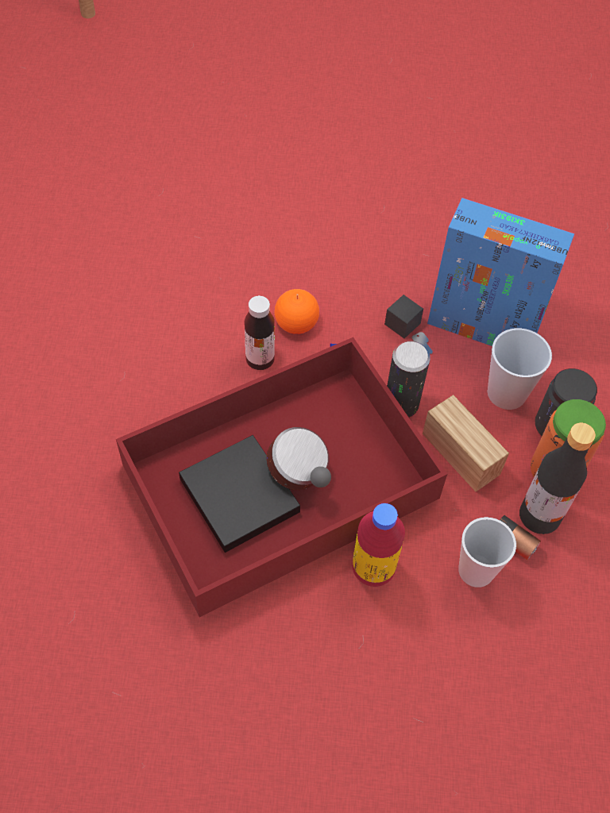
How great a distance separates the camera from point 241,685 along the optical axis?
4.222ft

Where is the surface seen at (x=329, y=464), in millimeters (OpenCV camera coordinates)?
(35, 84, 1458)

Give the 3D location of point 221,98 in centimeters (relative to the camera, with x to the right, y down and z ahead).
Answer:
(-15.6, -57.2, 186.2)

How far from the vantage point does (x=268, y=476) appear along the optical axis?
1418 mm

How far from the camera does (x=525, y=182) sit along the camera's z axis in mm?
1770

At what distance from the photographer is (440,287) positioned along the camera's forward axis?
4.975ft

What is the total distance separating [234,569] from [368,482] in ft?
0.76

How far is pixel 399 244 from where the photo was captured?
1.69 m

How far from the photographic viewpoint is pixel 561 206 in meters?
1.74

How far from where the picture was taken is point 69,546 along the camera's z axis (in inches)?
54.39

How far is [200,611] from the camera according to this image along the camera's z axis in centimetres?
131.9

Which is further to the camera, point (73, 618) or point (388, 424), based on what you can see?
point (388, 424)

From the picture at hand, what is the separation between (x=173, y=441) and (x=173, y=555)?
0.21 metres

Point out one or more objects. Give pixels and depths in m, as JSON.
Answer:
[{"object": "block", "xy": [465, 443], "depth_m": 1.410}, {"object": "key", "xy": [422, 340], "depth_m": 1.579}]

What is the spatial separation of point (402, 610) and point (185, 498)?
1.121ft

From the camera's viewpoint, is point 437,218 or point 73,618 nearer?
point 73,618

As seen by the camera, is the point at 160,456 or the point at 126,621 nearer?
the point at 126,621

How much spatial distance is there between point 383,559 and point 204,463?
0.30 m
